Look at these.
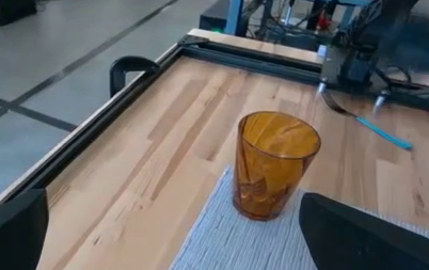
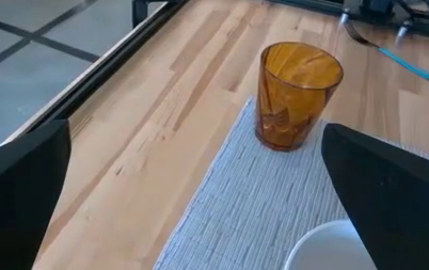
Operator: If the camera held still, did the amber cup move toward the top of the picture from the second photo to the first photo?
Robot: No.
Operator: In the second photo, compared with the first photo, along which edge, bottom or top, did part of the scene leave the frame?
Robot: Top.
